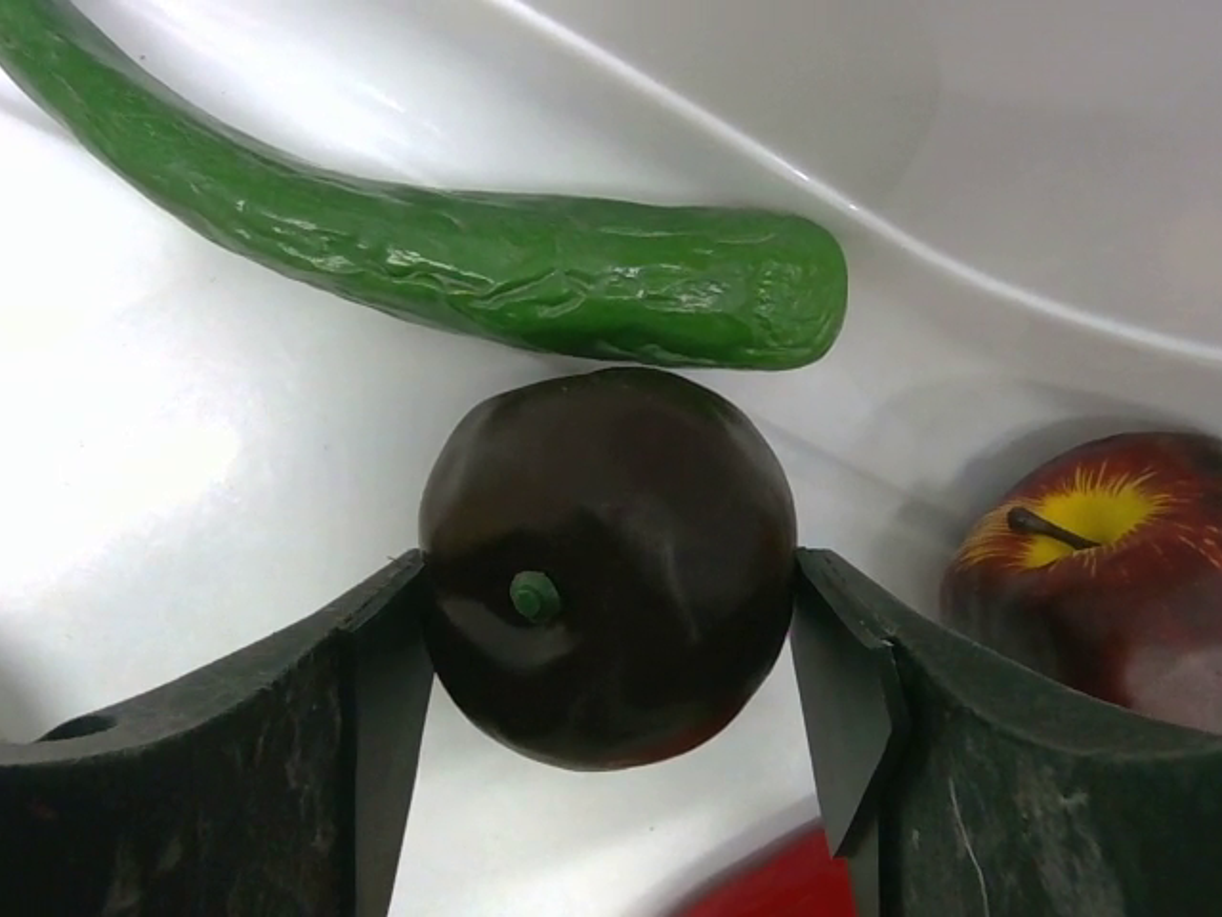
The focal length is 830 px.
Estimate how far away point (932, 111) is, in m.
0.153
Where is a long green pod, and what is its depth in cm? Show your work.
Location: (596, 277)
Edge pixels: (33, 100), (835, 336)
Size in pixels = sqrt((835 - 33)**2 + (336 - 100)**2) = 836 px
True size ~ 13.0 cm
Depth = focal length * true size / size in pixels = 830 * 13.0 / 836 = 12.9 cm
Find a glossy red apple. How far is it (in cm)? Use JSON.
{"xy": [1152, 574], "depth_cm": 13.5}
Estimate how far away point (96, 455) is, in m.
0.143
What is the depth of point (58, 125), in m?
0.133
